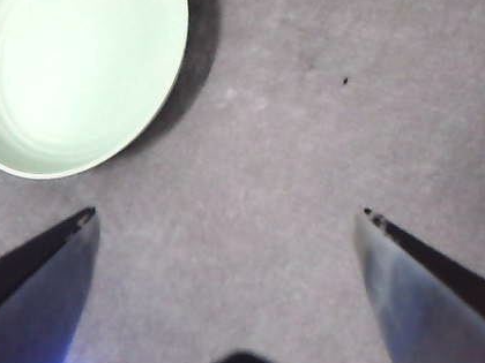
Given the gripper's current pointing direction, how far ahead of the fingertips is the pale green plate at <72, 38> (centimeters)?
27.7 centimeters
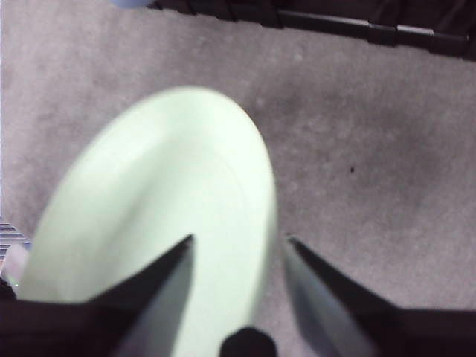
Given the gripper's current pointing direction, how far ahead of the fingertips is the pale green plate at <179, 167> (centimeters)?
10.2 centimeters
